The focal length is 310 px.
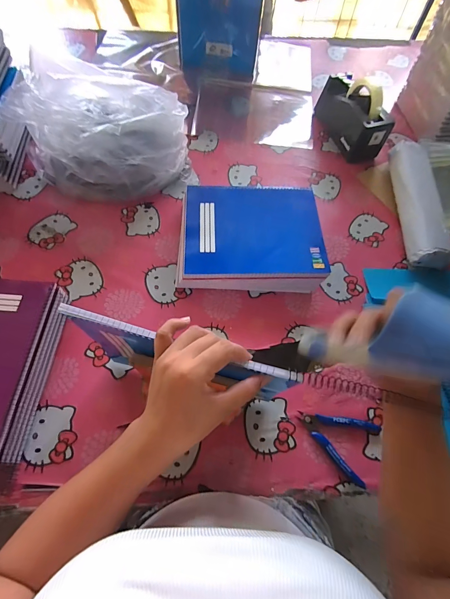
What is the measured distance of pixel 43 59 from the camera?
20.41 inches

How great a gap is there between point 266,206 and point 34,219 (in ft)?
1.510

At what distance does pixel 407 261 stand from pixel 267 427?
1.382 feet

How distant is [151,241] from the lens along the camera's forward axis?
599mm

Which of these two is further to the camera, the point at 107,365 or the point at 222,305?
the point at 222,305

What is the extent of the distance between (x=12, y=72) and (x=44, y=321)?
546 millimetres

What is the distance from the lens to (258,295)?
55.7cm

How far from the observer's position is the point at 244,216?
0.570 metres

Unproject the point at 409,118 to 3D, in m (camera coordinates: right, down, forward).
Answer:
(0.487, -0.478, 0.804)

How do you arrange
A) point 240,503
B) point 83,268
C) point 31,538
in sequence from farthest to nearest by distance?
1. point 83,268
2. point 240,503
3. point 31,538

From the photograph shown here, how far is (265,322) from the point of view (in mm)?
533

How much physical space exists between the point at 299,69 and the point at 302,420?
55.60 inches

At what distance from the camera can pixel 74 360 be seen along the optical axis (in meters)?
0.491

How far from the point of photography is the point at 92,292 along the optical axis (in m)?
0.545

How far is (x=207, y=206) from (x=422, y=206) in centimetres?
41.4

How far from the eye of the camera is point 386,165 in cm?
71.7

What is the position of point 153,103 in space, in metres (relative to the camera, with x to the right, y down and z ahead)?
(-0.130, -0.356, 0.554)

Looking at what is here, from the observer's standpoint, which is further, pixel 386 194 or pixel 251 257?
pixel 386 194

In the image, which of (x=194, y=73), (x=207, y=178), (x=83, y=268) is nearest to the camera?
(x=83, y=268)

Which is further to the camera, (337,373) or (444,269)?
(444,269)

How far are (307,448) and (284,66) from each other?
4.757 feet

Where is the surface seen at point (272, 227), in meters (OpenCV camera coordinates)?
(0.088, -0.133, 0.565)

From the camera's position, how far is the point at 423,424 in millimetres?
306
